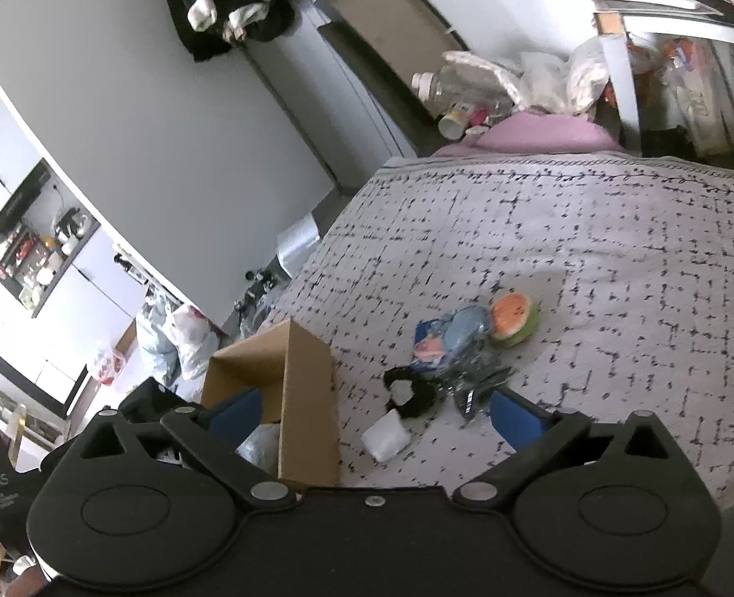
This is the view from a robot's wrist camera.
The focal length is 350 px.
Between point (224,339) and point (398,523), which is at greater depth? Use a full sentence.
Comparing point (398,523) and point (224,339), the more distant object is point (224,339).
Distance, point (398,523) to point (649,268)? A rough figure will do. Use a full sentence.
Measured point to point, point (398,523) and point (649,268) are 38 cm apart.
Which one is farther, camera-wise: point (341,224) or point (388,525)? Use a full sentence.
Of point (341,224) and point (388,525), the camera is farther from point (341,224).
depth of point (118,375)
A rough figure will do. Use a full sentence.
Point (118,375) is at a depth of 193 cm.
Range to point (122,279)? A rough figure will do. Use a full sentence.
In camera coordinates, point (122,279) has a depth of 204 cm.
